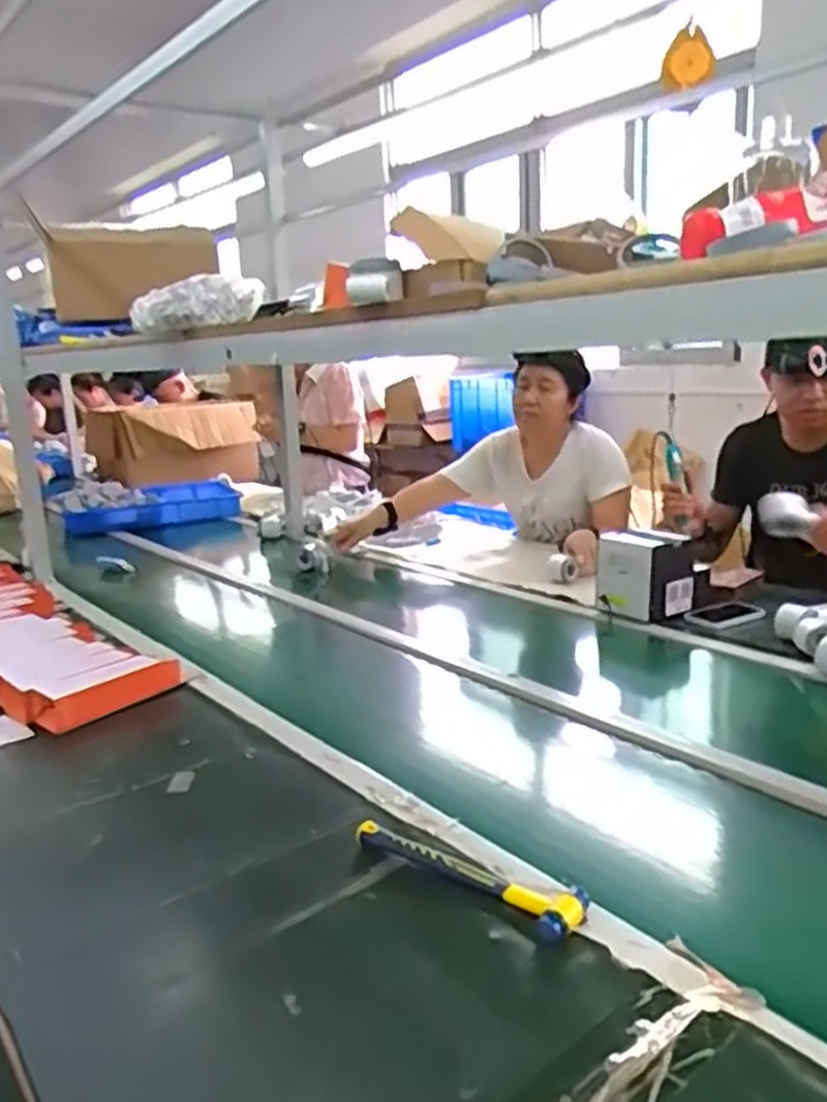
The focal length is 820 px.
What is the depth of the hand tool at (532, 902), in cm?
78.4
